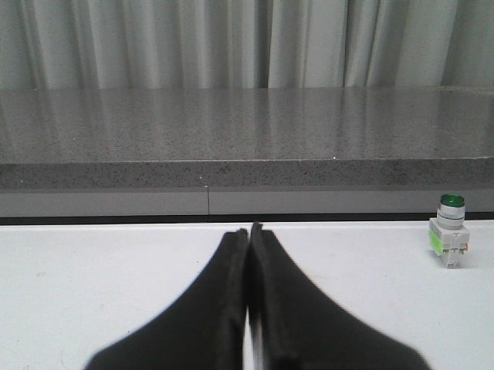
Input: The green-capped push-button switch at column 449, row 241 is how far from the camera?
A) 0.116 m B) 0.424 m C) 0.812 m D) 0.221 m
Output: B)
